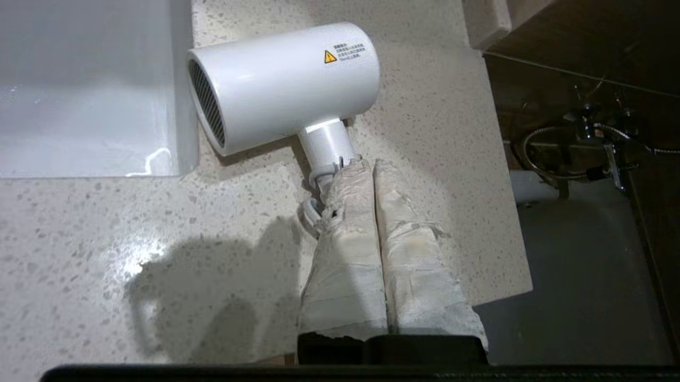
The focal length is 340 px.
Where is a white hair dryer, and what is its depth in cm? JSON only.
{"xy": [281, 79], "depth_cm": 20.7}
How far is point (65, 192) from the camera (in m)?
0.20
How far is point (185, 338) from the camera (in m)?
0.21
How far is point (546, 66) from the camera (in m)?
0.46
